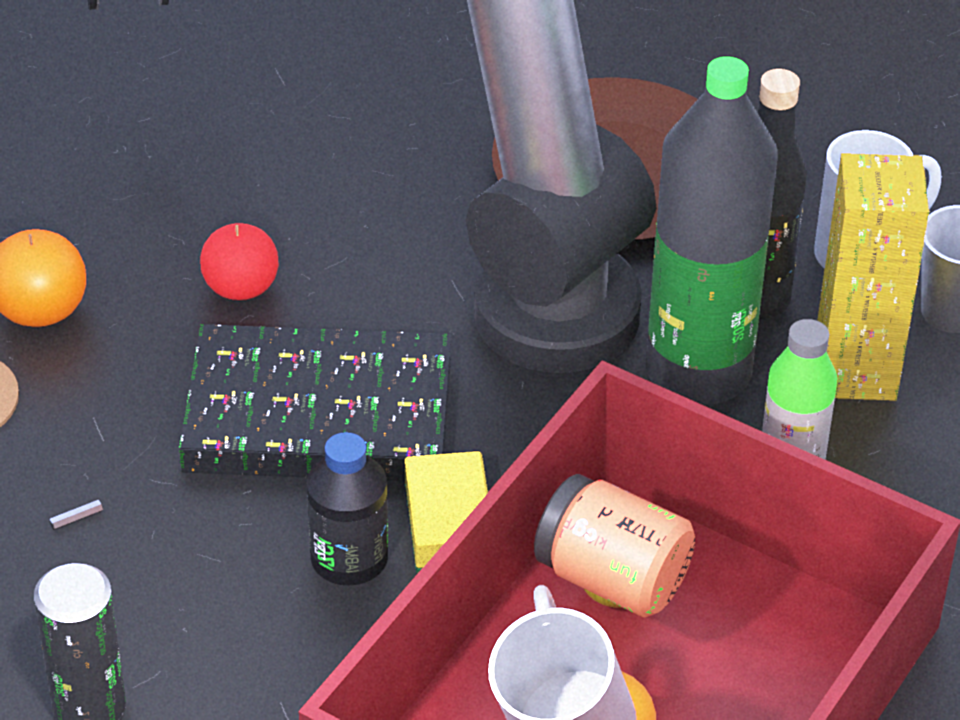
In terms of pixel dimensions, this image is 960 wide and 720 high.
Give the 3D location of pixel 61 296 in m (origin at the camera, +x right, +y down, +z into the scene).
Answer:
(-0.343, -0.052, 2.161)

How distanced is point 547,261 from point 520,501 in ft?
0.75

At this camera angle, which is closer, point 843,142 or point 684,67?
point 843,142

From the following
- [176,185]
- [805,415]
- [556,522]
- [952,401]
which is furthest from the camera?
[176,185]

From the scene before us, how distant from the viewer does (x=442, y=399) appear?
2.11 m

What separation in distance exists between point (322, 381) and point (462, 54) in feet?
1.56

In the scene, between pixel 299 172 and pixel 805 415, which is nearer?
pixel 805 415

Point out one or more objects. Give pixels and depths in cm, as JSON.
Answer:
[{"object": "book", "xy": [312, 397], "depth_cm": 210.7}, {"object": "mug", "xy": [558, 668], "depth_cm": 182.9}]

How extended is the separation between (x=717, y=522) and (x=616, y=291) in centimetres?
24.8

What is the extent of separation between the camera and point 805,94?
2.43 m

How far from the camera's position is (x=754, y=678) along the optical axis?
1.94m

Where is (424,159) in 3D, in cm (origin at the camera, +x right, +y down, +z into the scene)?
(-5.0, -18.0, 236.0)

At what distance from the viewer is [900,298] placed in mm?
2070

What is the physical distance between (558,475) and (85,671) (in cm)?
39.1

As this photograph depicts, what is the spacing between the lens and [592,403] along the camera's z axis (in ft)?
6.56

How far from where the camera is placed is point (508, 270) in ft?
6.97

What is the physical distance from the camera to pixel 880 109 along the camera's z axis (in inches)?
95.19

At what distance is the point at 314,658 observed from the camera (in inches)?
76.89
